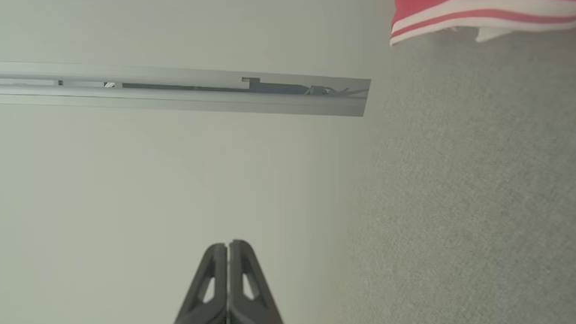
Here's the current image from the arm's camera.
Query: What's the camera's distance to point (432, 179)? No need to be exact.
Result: around 283 millimeters
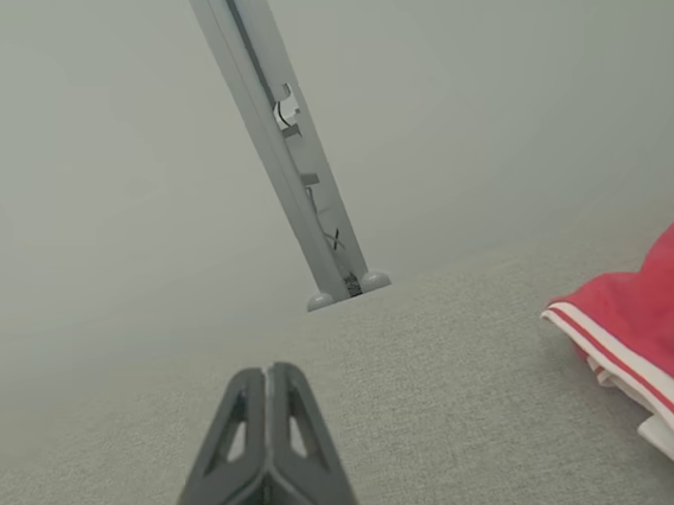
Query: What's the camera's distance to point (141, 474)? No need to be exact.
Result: around 355 millimeters
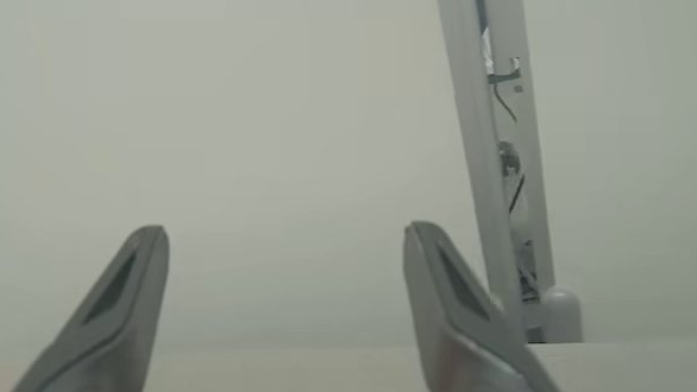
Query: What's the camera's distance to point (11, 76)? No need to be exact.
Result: around 718 millimeters
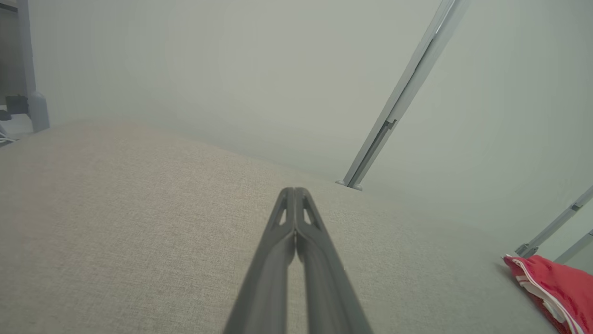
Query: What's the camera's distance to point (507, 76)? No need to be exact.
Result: around 709 millimeters
